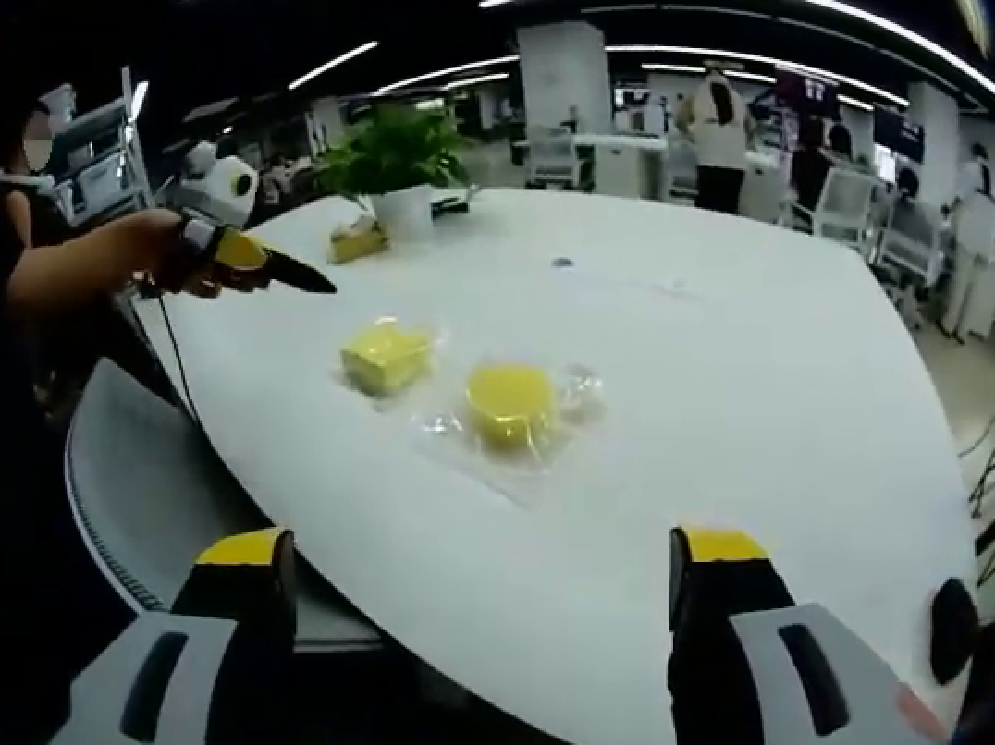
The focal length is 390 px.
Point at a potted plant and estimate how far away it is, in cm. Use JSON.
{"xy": [394, 167], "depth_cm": 78.2}
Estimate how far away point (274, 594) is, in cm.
7.0
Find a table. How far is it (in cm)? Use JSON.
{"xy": [755, 370], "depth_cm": 37.4}
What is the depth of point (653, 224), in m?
0.823
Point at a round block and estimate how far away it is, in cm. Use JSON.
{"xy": [509, 398], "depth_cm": 34.9}
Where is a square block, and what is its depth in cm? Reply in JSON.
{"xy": [385, 357], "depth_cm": 41.7}
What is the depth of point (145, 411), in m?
0.350
